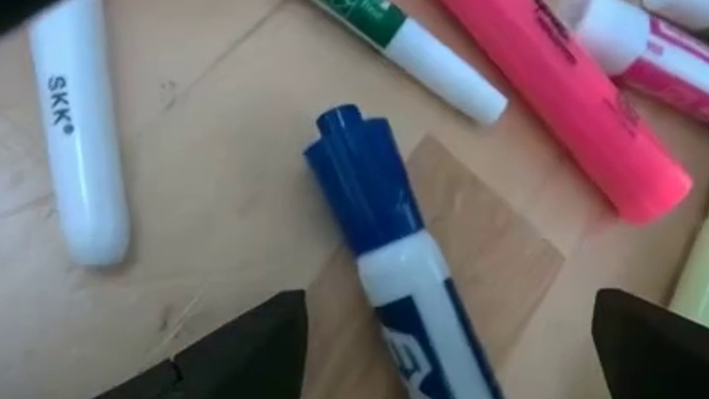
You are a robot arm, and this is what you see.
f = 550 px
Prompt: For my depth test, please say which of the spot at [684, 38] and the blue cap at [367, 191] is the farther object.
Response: spot at [684, 38]

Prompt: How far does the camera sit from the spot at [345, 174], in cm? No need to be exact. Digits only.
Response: 10

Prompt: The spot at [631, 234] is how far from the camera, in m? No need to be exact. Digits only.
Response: 0.14

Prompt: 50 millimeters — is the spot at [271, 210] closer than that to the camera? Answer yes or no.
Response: no

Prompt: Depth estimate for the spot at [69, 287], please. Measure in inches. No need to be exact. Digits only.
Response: 4

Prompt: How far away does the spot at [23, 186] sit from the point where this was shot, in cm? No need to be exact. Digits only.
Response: 10

